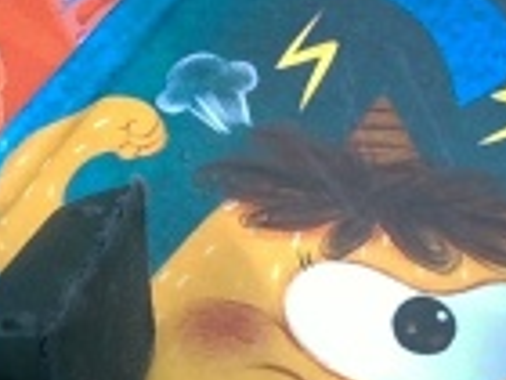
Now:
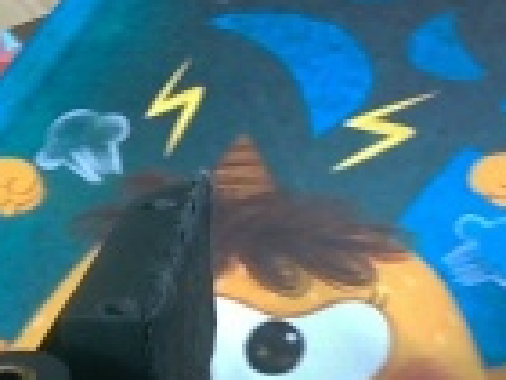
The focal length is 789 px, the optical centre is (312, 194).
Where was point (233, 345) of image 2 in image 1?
[379, 320]
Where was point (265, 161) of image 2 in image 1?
[408, 127]
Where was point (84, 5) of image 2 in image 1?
out of view
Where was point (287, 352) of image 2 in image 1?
[437, 332]
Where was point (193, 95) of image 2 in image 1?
[327, 50]
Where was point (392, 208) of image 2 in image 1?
out of view
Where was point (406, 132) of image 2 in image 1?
out of view
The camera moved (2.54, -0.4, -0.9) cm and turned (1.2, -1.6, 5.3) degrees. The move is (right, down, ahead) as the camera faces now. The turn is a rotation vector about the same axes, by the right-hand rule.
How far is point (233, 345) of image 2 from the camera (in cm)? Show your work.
In image 1: (379, 320)
Lens distortion: small
With the camera's turn undone = (379, 320) rotated by (-1.2, 1.6, -5.3) degrees = (414, 330)
Disparity in x = 414 - 233 = 181 px
Pixels from centre = 414 - 312 = 102 px
Depth = (focal length * move right - pixels from centre * move ahead) / disparity = (789 * 2.54 - 102 * (-0.9)) / 181 = (2004.06 - (-91.8)) / 181 = 2095.86 / 181 = 11.6 cm
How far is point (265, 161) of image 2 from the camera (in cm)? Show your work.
In image 1: (408, 127)
Lens distortion: small
With the camera's turn undone = (408, 127) rotated by (-1.2, 1.6, -5.3) degrees = (424, 134)
Disparity in x = 424 - 265 = 159 px
Pixels from centre = 424 - 312 = 112 px
Depth = (focal length * move right - pixels from centre * move ahead) / disparity = (789 * 2.54 - 112 * (-0.9)) / 159 = (2004.06 - (-100.8)) / 159 = 2104.86 / 159 = 13.2 cm
